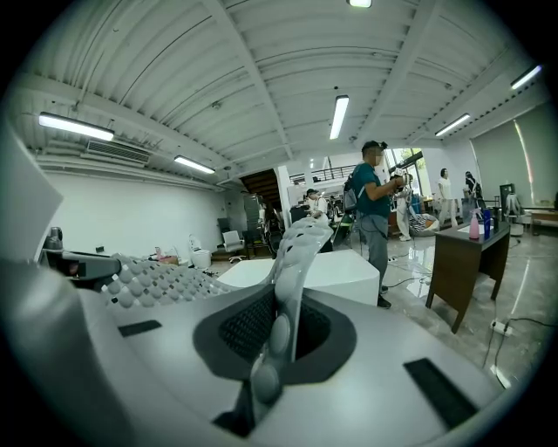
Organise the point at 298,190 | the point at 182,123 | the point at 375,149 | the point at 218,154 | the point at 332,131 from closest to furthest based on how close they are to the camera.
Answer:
the point at 375,149, the point at 182,123, the point at 332,131, the point at 218,154, the point at 298,190

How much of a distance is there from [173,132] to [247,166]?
2.319 m

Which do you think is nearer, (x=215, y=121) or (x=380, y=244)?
(x=380, y=244)

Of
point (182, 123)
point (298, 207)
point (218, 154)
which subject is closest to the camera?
point (182, 123)

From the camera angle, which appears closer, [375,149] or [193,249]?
[375,149]

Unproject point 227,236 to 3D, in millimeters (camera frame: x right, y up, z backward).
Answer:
(-1553, -473, -3659)

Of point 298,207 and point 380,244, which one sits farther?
point 298,207

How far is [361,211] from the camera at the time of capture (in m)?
1.163

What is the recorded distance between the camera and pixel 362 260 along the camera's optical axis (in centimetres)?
108.1

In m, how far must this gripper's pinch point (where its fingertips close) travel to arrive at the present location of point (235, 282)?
1.213

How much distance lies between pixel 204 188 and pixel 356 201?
439.6cm

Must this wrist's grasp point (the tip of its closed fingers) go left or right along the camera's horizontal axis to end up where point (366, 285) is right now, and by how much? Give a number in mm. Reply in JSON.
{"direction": "right", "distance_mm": 608}

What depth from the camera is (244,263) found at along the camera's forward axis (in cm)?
162.3

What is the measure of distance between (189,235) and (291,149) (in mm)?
3743

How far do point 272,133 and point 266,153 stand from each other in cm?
89.1

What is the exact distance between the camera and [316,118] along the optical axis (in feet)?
6.803

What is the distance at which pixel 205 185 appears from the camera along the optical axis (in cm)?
372.9

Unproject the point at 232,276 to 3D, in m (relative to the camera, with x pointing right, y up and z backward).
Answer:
(-0.509, -0.588, -1.261)

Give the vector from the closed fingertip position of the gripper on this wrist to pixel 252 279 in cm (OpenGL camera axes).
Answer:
(-26.2, -50.5, -104.1)

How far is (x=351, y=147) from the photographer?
3.195 m

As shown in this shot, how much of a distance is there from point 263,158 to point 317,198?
204.2cm

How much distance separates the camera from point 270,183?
458.6 centimetres

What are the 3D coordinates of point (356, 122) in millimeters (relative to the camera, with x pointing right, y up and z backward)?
(1607, 2087, -2210)

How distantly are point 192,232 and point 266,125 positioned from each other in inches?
135.80

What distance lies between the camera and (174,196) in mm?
2991

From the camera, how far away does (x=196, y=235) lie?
3607mm

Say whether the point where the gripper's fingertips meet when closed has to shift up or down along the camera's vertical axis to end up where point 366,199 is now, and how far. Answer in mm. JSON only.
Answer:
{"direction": "up", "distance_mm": 241}
